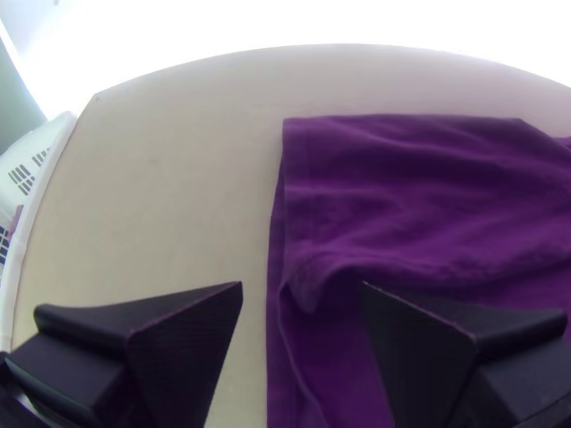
Please report the distance between the lens and pixel (515, 178). A rough figure will do.
=> 6 in.
From where this photo was taken, how far away is pixel (179, 380)? A rough figure will do.
=> 2 in.
Can you estimate how far pixel (223, 159) is from pixel (252, 259)? A rough figure will do.
=> 4 in.
the camera and pixel (223, 159) less than 7 in apart? True or false?
=> False.
